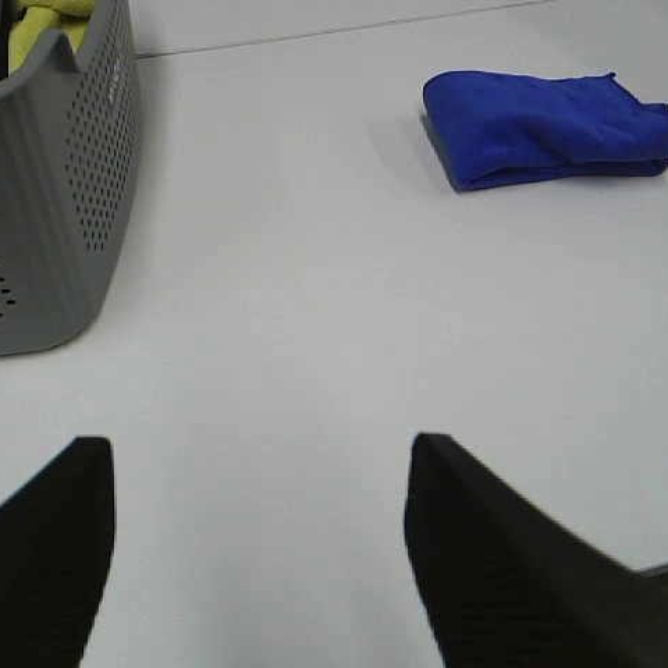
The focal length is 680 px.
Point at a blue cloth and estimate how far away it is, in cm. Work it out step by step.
Pixel: (510, 128)
Edges: (550, 80), (558, 177)
Size in the image = √((558 − 550)² + (177 − 80)²) = 97 px
Actual size ≈ 8.1 cm
Depth = focal length × actual size ÷ size in the image = 680 × 8.1 ÷ 97 = 56.8 cm
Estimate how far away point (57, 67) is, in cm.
35.3
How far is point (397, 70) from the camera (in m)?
0.668
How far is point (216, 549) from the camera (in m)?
0.367
